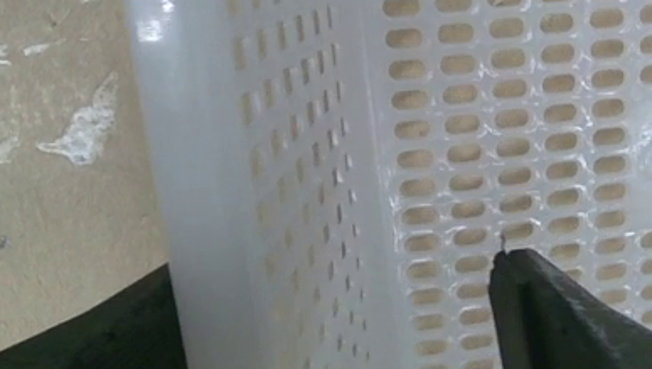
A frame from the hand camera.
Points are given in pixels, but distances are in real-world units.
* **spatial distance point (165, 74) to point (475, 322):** 15.6 cm
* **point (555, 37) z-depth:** 20.3 cm
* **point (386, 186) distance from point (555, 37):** 6.5 cm
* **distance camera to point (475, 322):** 23.1 cm
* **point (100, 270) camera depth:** 23.4 cm
